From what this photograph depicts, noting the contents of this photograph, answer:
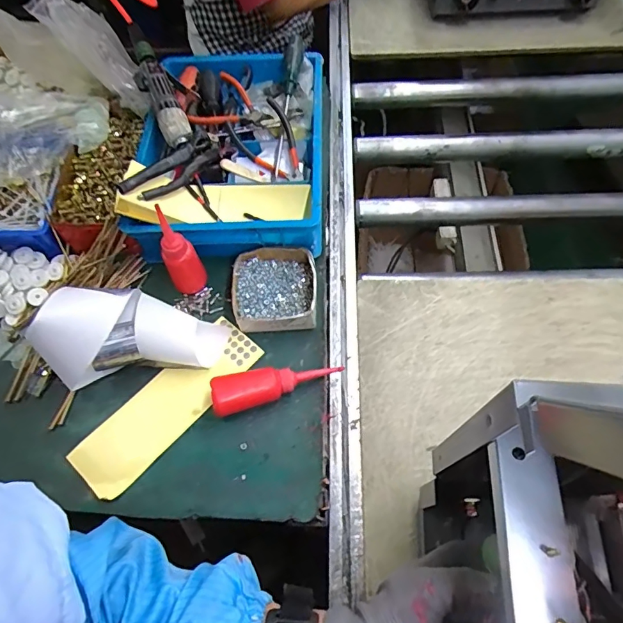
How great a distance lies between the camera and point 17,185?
0.655 meters

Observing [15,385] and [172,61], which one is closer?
[15,385]

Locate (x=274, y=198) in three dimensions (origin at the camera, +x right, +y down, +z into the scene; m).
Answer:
(-0.053, -0.162, 0.647)

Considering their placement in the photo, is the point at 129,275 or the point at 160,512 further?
the point at 129,275

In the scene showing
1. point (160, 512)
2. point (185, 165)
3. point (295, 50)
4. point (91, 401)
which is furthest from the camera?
point (295, 50)

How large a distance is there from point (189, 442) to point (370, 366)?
0.835 ft

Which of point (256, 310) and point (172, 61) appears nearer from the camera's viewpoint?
point (256, 310)

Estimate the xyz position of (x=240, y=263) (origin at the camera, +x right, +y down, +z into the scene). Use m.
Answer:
(-0.100, -0.068, 0.635)

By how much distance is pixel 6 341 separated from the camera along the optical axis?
0.611 meters

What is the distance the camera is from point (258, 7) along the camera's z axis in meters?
0.972

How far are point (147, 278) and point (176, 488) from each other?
30.5 cm

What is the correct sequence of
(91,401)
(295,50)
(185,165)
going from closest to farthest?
(91,401), (185,165), (295,50)

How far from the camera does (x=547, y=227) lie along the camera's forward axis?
4.744 feet

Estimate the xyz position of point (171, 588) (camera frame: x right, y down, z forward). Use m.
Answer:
(-0.093, 0.184, 0.299)

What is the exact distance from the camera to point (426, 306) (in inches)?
25.62

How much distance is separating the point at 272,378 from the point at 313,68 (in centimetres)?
52.5

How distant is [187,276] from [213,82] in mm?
356

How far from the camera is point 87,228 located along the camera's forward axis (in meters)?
0.622

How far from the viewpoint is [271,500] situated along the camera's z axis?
0.515m

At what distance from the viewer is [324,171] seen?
0.763 meters

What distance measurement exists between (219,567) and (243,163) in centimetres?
55.2

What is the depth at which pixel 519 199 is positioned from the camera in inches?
29.59

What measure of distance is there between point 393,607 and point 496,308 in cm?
45.4
